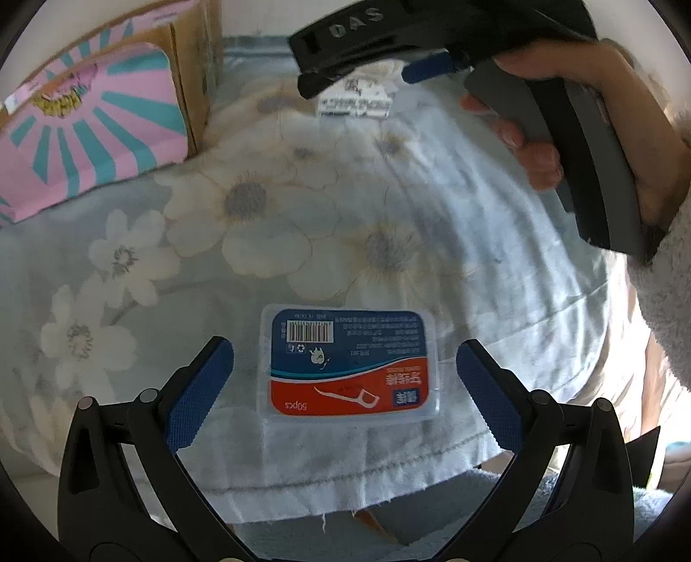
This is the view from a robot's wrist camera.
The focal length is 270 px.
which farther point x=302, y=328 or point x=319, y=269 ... point x=319, y=269
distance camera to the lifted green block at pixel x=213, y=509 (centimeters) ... Not in the image.
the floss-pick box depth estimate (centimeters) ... 12.1
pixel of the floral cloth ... x=302, y=225
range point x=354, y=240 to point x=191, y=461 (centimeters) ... 16.1
